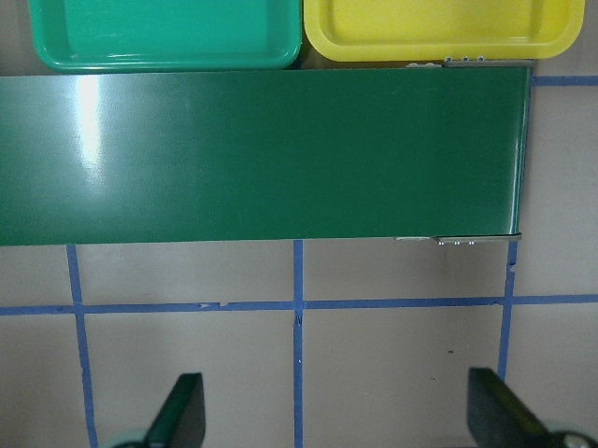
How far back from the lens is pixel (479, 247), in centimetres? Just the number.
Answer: 48.3
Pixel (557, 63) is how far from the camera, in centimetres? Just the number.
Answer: 44.4
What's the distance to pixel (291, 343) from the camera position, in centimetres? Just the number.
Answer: 50.2
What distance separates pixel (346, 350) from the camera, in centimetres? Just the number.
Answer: 50.5
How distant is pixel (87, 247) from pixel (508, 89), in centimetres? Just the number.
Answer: 44.9
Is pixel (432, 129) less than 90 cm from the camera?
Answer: yes
